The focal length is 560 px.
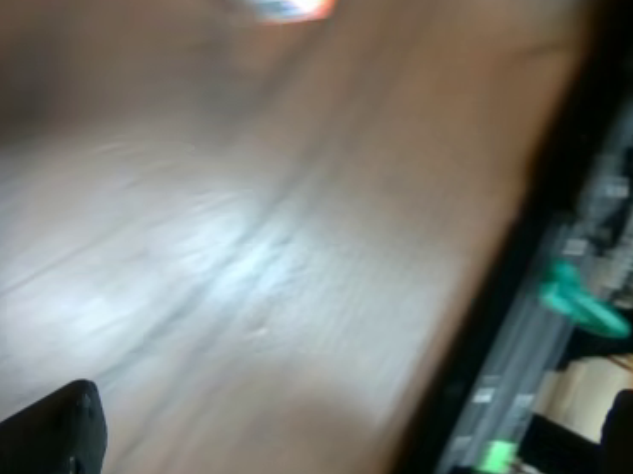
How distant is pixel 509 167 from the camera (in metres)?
0.258

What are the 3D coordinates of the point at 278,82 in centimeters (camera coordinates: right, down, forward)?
(-1.1, -4.7, 16.9)

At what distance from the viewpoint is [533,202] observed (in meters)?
0.269

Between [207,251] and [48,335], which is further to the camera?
[207,251]

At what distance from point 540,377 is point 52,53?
248 millimetres

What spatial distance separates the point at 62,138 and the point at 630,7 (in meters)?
0.281

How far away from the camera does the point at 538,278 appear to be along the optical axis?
0.823 ft

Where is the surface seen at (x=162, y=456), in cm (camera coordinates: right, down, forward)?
(-4.7, 6.7, 17.6)

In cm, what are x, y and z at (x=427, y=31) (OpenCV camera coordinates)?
(4.2, -7.7, 20.2)

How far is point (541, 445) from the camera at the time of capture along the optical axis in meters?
1.141

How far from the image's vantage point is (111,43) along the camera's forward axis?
0.137m

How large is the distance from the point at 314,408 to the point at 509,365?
9.6 centimetres

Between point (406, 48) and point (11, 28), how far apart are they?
126 mm

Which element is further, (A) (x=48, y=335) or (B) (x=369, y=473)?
(B) (x=369, y=473)

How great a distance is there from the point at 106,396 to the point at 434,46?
0.534 feet

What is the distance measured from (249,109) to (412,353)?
0.135m

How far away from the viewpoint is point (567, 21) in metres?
0.260

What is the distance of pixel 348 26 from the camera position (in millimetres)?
180

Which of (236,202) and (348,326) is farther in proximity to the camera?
(348,326)

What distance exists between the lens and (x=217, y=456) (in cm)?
19.0

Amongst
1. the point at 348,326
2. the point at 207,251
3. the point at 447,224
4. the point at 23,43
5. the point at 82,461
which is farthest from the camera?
the point at 447,224

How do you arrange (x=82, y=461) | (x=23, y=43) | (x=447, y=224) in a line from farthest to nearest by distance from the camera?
(x=447, y=224)
(x=23, y=43)
(x=82, y=461)

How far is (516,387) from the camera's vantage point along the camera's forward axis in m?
0.257
